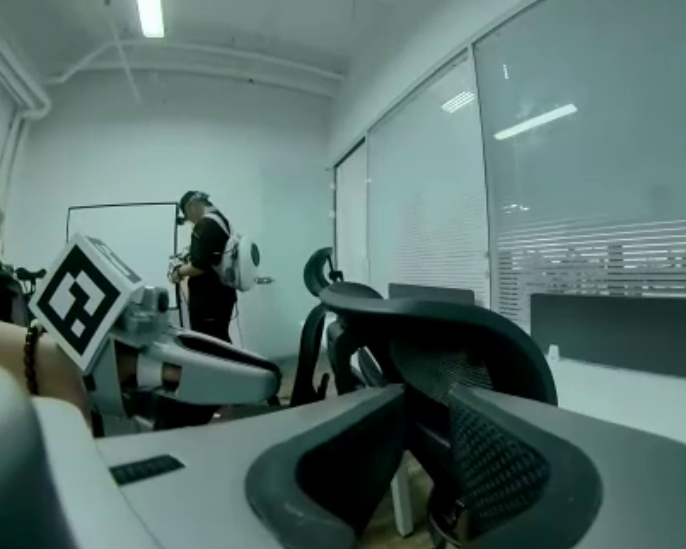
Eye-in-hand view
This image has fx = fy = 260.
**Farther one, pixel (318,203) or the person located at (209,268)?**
pixel (318,203)

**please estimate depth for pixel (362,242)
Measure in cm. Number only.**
233.7

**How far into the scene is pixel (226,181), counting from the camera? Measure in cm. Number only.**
283.2

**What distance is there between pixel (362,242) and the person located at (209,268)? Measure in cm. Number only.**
127.2

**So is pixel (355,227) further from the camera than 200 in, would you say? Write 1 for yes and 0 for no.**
0

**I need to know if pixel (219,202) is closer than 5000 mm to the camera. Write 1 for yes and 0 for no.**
1

